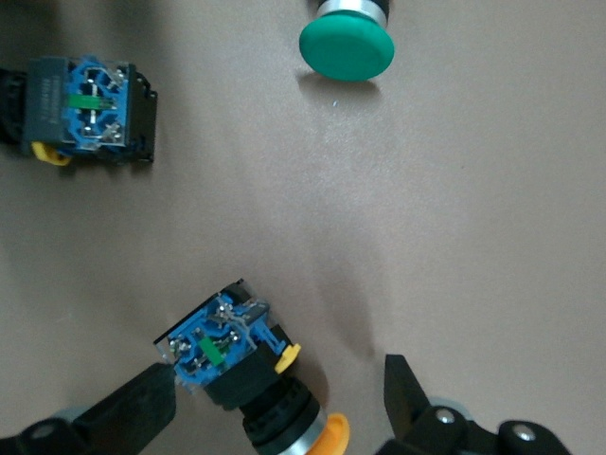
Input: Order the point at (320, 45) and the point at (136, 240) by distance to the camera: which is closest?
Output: It's the point at (320, 45).
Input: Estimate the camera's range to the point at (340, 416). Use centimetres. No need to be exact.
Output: 14 centimeters.
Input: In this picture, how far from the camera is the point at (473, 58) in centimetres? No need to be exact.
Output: 17 centimeters.
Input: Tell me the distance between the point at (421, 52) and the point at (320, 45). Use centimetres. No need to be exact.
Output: roughly 6 centimeters
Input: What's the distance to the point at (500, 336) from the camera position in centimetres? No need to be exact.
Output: Close to 17 centimeters.
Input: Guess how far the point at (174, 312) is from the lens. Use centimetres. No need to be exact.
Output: 17 centimeters.
